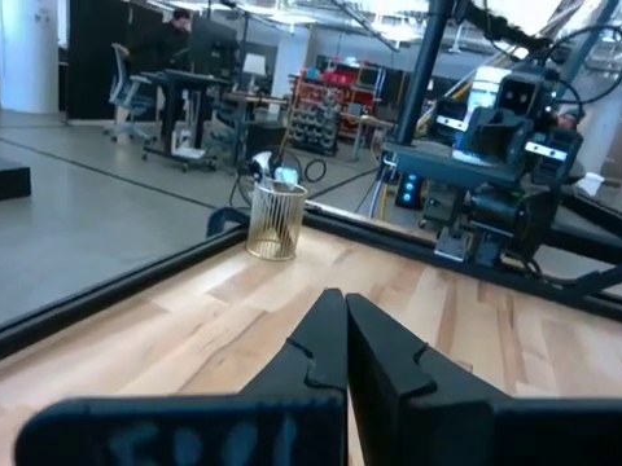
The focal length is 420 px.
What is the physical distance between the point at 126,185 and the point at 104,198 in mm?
410

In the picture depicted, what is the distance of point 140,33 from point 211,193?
2187 millimetres

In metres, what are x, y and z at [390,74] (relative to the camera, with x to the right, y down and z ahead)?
(0.898, -1.789, 4.732)

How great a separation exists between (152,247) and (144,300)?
83.37 inches

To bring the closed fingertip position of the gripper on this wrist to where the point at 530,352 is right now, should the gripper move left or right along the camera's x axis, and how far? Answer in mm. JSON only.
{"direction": "right", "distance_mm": 249}

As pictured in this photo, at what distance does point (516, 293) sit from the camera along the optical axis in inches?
25.87

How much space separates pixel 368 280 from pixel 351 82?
456.7cm

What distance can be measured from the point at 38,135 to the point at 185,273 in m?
4.745

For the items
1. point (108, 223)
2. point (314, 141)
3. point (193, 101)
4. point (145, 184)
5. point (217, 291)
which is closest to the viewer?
point (217, 291)

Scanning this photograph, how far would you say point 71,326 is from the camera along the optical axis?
0.368 meters

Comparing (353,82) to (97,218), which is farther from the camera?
(353,82)

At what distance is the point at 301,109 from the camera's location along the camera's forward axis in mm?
4830

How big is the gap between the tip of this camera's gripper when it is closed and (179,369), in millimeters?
283

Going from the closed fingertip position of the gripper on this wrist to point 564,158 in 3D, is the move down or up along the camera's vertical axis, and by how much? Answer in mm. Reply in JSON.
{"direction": "up", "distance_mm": 111}

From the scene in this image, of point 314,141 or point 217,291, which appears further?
point 314,141

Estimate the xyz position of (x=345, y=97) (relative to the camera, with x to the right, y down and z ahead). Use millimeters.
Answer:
(398, -1571, 4877)

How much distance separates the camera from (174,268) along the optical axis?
511 mm

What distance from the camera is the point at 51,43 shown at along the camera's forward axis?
4461 millimetres

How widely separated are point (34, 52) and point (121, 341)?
17.479 feet

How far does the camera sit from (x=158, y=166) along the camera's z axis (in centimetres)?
414.5

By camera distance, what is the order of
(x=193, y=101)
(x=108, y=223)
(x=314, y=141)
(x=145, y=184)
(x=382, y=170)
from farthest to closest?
(x=314, y=141), (x=193, y=101), (x=145, y=184), (x=108, y=223), (x=382, y=170)

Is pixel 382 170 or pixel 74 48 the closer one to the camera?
pixel 382 170

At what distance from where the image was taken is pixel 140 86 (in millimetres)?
4251

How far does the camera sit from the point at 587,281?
0.635 m

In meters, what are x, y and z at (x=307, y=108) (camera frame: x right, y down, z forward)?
(-0.038, -1.437, 4.834)

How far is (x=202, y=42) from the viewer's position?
12.352 feet

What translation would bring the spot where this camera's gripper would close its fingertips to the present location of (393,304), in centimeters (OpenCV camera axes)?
(9.6, 7.3, 43.3)
